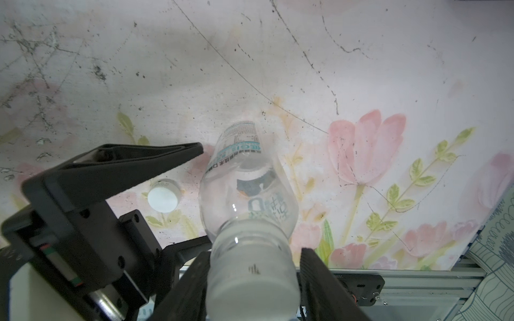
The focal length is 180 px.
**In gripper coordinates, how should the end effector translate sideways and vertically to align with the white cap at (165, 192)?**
Go 11.9 centimetres left and 5.6 centimetres down.

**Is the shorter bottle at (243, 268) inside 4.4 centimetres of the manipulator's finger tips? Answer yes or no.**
yes

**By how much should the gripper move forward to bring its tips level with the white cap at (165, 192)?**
12.8 centimetres.

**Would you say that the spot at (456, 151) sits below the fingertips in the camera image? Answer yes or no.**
No.

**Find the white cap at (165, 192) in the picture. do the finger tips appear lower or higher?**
The finger tips are lower in the picture.

